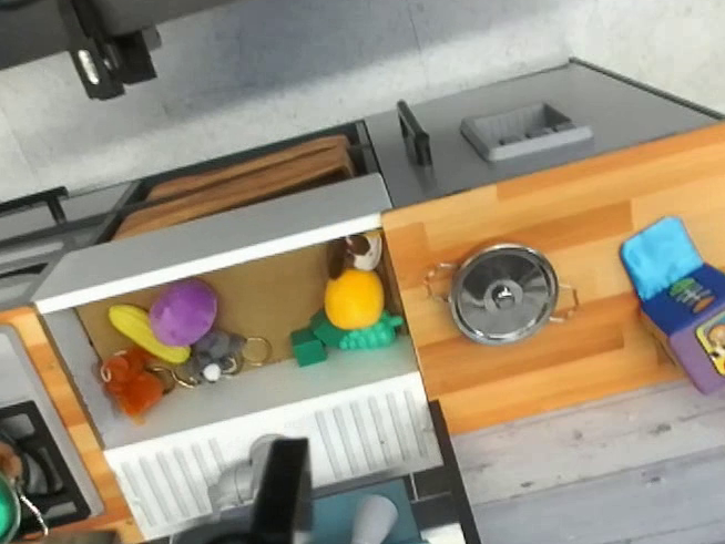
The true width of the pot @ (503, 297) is 9.8 cm.
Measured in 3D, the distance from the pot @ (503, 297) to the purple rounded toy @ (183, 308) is 31.9 cm.
